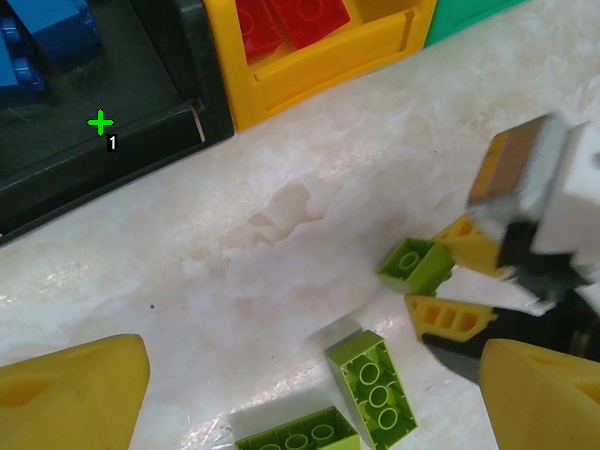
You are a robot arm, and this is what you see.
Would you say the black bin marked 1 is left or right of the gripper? left
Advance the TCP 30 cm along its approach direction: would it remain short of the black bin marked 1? no
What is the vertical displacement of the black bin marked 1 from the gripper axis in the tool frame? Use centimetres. up: 2.9 cm
